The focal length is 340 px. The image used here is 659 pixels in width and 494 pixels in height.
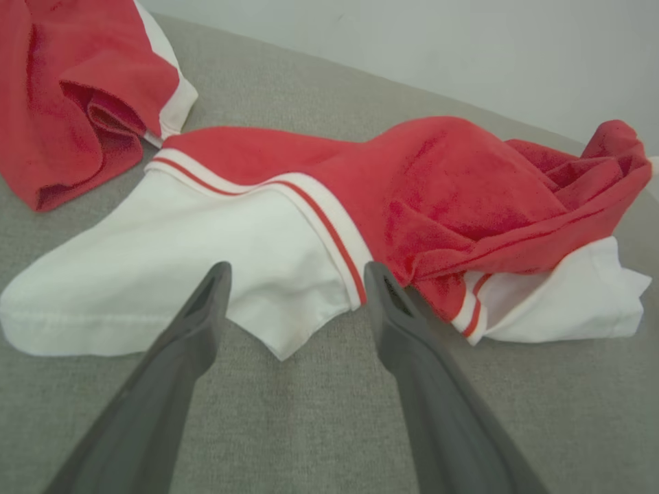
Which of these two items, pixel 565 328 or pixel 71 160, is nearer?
pixel 71 160

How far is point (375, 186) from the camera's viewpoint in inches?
6.14

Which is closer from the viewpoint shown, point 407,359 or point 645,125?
point 407,359

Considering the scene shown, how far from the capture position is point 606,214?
0.184 meters

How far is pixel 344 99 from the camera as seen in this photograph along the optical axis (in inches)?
11.56

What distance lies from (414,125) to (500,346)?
0.134 meters

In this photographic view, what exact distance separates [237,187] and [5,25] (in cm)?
16.1

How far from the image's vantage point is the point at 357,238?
5.66 inches

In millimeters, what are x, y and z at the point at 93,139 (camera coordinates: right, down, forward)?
(-113, -52, 146)

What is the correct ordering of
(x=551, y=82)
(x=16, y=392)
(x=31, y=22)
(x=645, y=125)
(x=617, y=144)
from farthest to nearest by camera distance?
1. (x=645, y=125)
2. (x=551, y=82)
3. (x=617, y=144)
4. (x=31, y=22)
5. (x=16, y=392)

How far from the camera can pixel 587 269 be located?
195 millimetres

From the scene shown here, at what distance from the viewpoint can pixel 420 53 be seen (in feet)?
1.836

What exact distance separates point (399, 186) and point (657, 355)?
251 mm

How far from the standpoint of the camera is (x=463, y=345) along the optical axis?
194 mm

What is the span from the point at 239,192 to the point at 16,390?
11.6 cm

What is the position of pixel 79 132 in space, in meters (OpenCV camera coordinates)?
(-0.120, -0.056, 0.146)

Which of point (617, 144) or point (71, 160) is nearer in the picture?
point (71, 160)

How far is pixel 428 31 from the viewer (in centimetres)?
53.4

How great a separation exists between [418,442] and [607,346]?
24.6 centimetres

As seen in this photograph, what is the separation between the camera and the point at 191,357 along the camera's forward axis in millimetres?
75

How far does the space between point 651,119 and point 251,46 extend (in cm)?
92.7

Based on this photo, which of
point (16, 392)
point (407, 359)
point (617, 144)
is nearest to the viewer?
point (407, 359)

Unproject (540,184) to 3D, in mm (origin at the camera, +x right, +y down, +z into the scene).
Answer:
(111, -34, 187)
